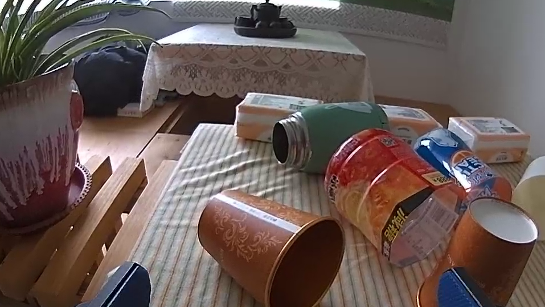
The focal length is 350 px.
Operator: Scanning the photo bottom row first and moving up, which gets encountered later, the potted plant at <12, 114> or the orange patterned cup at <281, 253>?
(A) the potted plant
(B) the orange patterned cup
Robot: A
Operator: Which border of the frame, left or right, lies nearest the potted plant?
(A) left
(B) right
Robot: A
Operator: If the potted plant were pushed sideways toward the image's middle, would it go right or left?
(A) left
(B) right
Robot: B
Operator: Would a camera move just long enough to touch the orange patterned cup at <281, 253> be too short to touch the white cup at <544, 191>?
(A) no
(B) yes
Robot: B
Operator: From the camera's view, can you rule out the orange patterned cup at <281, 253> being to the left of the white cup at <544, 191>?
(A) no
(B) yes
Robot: A
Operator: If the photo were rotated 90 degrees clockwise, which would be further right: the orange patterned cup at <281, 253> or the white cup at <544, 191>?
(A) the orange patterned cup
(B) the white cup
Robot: B
